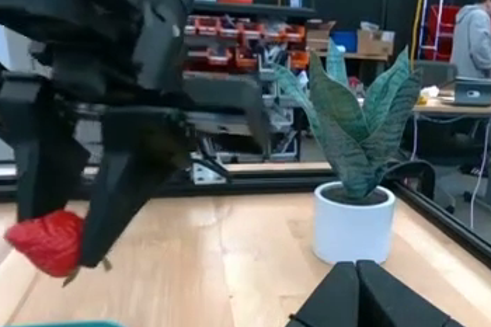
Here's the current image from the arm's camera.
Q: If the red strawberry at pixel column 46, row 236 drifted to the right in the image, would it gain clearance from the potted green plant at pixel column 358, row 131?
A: no
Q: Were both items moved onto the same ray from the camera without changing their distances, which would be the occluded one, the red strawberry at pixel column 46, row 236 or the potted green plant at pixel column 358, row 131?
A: the potted green plant
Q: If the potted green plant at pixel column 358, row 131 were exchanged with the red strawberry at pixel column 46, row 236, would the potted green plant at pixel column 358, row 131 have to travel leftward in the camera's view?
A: yes
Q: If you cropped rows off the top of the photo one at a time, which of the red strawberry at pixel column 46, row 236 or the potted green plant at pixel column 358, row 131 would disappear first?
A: the potted green plant
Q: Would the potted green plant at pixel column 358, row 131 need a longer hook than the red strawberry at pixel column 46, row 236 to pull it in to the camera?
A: yes
